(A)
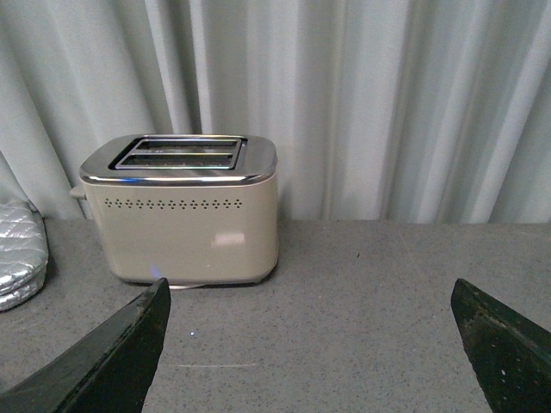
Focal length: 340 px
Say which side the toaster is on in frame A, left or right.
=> Left
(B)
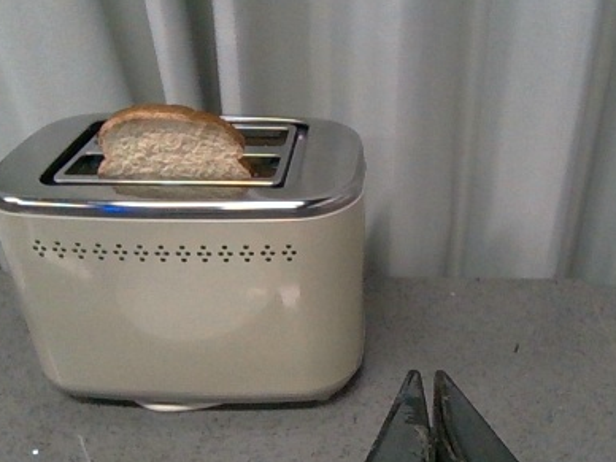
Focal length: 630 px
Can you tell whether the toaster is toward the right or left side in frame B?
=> Left
